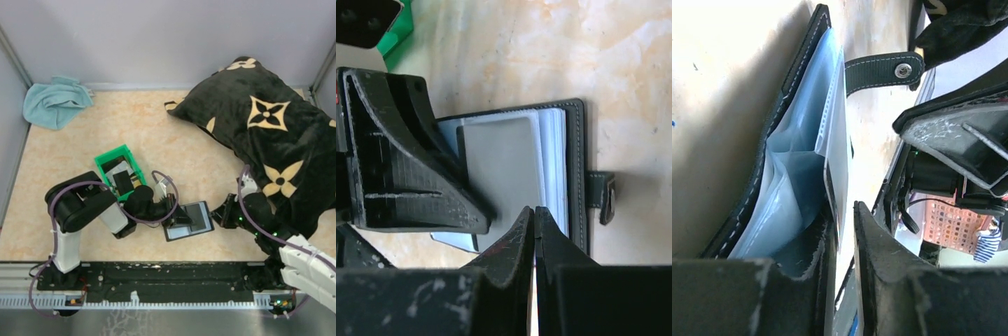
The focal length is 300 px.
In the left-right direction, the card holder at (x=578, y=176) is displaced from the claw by 2 cm to the right.
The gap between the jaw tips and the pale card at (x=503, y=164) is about 5 cm.
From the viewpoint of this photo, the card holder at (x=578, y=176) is 17 cm away.
